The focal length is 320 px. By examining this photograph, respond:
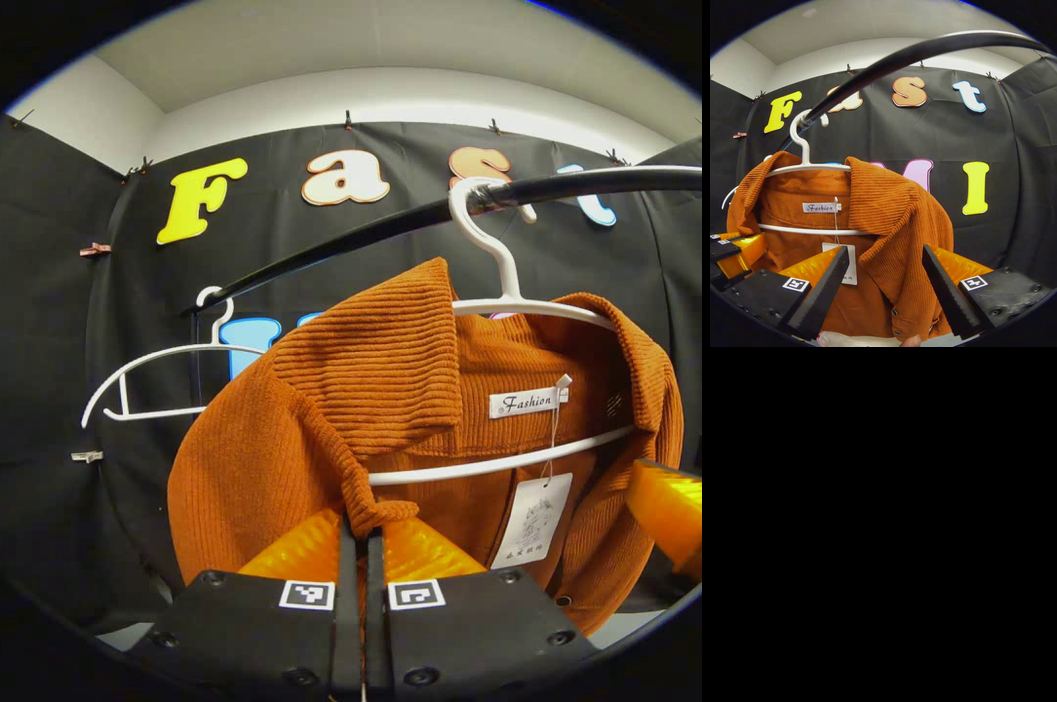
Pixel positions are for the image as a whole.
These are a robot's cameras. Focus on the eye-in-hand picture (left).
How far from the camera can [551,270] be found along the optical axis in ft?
2.069

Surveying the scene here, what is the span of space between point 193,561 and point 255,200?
2.848 feet

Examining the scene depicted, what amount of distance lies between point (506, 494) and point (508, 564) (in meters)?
0.072

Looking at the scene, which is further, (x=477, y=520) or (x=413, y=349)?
(x=477, y=520)

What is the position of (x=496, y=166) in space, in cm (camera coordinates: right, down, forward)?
(40.6, -59.9, 66.3)

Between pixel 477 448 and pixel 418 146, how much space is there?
93.7cm

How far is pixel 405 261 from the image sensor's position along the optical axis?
697 millimetres

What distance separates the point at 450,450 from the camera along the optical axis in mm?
160

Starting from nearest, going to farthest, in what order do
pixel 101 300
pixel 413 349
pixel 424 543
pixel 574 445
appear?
1. pixel 424 543
2. pixel 413 349
3. pixel 574 445
4. pixel 101 300

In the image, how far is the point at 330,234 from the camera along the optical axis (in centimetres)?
71.2

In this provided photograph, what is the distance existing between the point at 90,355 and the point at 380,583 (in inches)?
40.63

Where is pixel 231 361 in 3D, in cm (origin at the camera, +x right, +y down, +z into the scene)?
(-28.4, 2.6, 70.2)

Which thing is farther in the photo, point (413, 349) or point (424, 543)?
point (413, 349)

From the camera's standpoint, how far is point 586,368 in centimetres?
16.8

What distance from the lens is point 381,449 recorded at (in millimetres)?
116

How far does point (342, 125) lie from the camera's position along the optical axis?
74.2 centimetres

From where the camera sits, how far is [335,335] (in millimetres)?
131
